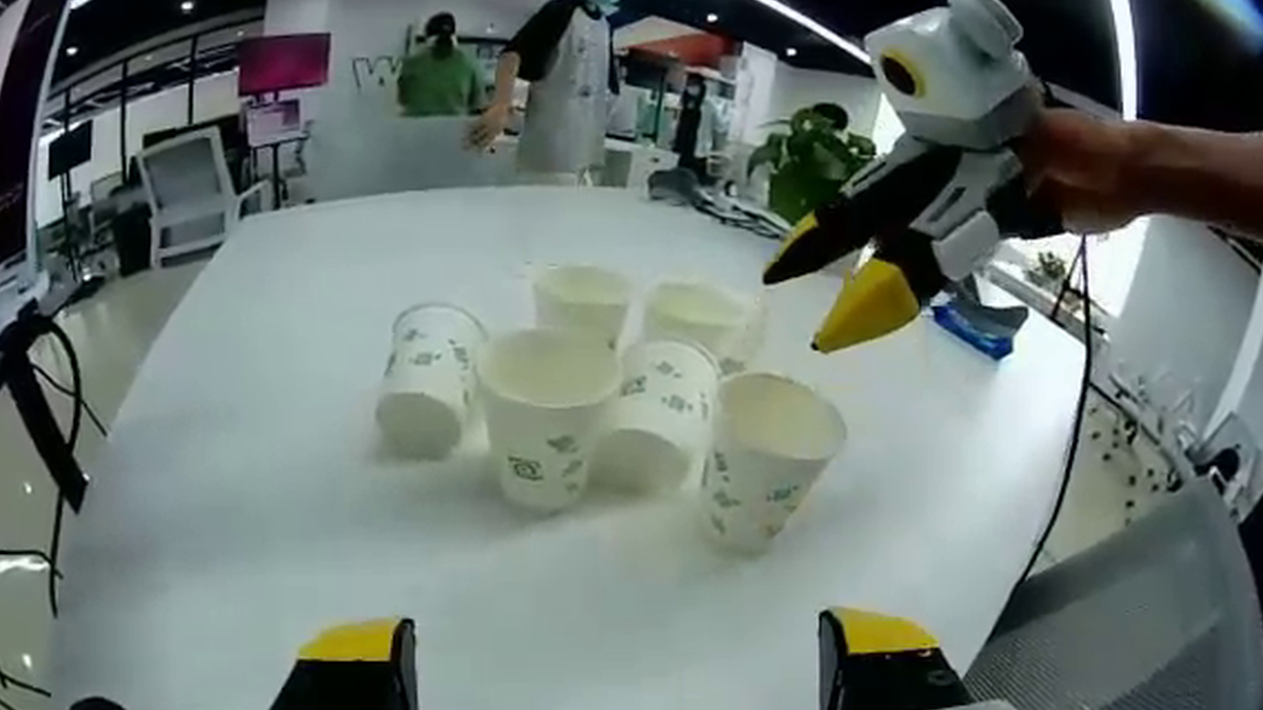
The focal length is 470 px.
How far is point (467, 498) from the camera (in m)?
0.257
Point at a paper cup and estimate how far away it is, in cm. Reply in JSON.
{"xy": [549, 382], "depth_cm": 24.9}
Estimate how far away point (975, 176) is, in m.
0.146
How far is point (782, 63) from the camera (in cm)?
461.7
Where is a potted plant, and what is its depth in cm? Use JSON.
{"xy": [815, 158], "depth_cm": 69.3}
